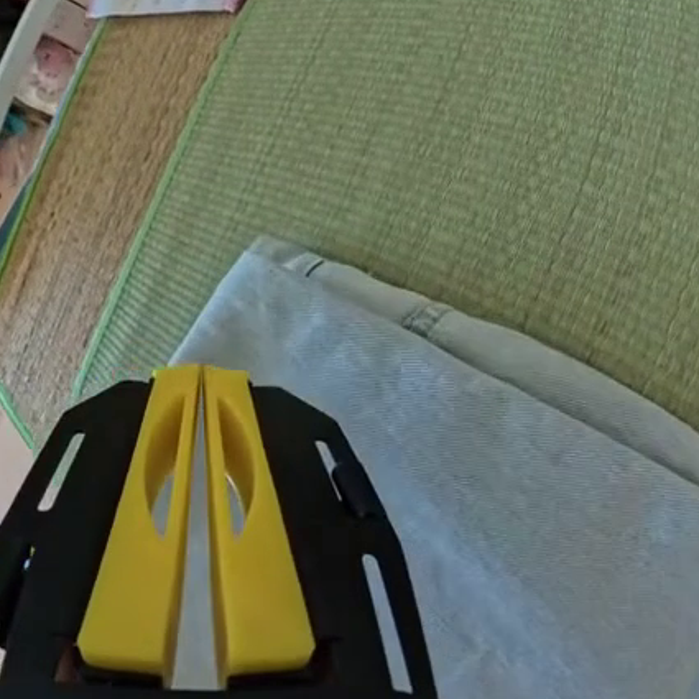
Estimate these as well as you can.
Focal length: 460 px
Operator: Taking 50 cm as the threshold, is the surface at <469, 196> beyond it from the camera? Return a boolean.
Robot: False
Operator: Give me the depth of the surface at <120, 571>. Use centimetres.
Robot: That's 5.9 cm.
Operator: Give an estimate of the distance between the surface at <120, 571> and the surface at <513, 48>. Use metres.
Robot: It comes to 0.275 m.
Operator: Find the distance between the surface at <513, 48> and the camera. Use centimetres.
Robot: About 21.3 cm.
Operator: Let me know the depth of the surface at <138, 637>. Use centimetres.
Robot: Close to 5.2 cm.
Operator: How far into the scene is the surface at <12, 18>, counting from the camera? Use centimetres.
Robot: Maybe 103.5 cm.
